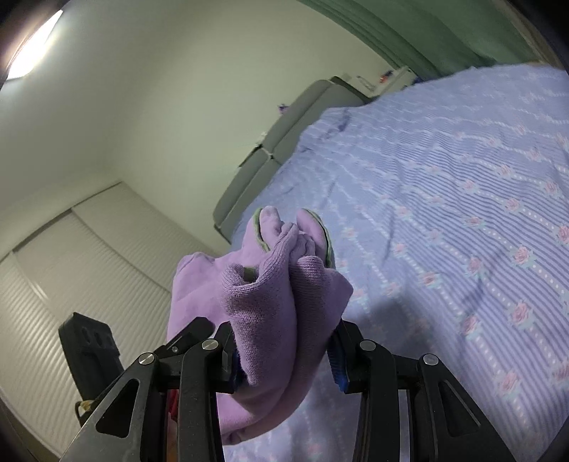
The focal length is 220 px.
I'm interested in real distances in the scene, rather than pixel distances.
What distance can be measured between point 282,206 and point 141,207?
2019 millimetres

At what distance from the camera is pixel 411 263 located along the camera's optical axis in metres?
0.251

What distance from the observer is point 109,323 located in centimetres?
113.4

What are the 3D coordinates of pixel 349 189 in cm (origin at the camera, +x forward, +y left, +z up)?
(53.9, -16.1, 14.1)

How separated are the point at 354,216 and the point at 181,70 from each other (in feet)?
7.986

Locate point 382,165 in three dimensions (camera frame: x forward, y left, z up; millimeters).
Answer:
(458, -223, 186)

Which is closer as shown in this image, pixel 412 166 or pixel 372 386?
pixel 372 386

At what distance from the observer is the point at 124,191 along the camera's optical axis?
2.089 metres

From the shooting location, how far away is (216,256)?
100.72 inches

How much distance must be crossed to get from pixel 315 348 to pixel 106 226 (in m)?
2.378

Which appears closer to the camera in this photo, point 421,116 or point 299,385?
point 299,385

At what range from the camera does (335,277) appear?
86 millimetres

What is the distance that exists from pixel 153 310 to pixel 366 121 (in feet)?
6.377

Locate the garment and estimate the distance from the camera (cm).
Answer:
(277, 295), 7.1 cm

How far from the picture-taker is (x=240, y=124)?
1887 mm

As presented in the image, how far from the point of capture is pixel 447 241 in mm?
225

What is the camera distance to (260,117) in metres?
1.853

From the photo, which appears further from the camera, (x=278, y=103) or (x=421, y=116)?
(x=278, y=103)
